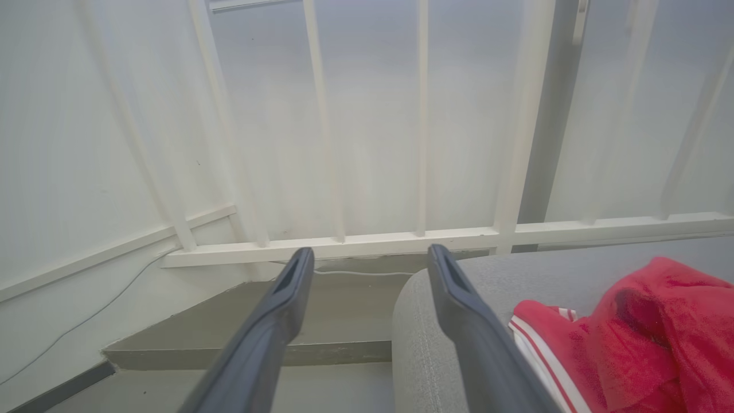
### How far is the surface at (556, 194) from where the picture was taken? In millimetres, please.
817 millimeters

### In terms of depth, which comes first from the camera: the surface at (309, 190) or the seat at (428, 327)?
the seat at (428, 327)

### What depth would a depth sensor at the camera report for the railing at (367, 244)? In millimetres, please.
715 millimeters

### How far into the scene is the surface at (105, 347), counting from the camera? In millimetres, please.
717 millimeters

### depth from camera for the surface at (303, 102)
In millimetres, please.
831 millimeters

